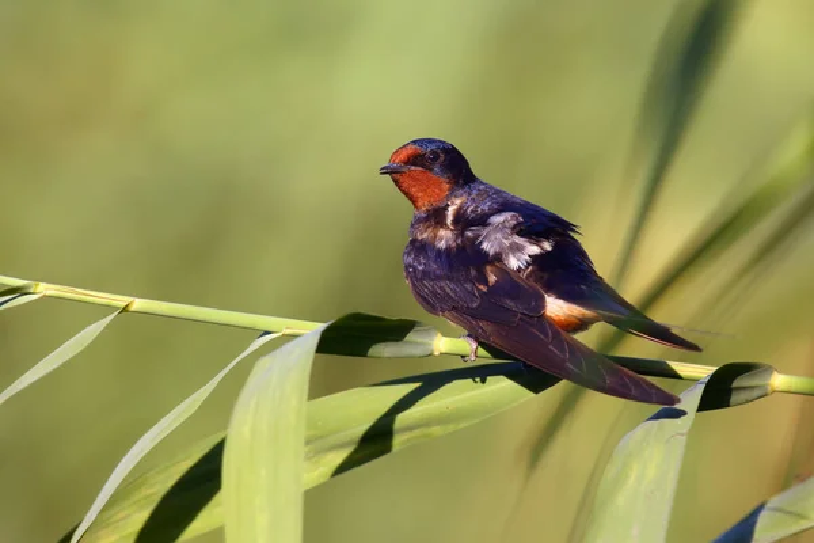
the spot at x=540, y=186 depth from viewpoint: 69.7 centimetres
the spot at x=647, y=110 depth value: 37.0 centimetres
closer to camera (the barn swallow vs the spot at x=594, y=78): The barn swallow
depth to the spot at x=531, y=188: 70.0 centimetres
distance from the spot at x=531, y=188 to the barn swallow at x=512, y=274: 16.6 centimetres
